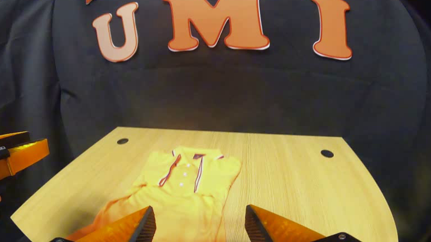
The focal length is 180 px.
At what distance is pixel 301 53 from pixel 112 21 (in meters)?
0.763

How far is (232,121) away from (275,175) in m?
0.333

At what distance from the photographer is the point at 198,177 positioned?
1.519 feet

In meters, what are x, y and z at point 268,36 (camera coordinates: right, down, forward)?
(0.186, -0.327, 0.531)

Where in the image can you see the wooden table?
(294,180)

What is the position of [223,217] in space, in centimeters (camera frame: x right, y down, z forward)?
(2.2, 22.9, 32.9)

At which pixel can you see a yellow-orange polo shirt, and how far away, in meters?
(185, 209), 0.350 meters

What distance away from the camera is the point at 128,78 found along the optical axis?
2.312ft

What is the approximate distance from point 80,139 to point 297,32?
1130 mm

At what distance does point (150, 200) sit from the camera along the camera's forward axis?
371 mm

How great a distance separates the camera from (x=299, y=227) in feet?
0.302

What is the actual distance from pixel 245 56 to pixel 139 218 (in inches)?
23.91

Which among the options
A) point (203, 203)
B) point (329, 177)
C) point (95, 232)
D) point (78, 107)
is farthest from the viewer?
point (78, 107)

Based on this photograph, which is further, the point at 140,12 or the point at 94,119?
the point at 94,119

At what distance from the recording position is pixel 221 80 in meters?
0.651

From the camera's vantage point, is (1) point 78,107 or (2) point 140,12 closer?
(2) point 140,12

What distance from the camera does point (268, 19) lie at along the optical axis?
497 millimetres

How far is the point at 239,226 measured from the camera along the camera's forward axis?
11.94 inches

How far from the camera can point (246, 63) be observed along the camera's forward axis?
0.600 metres
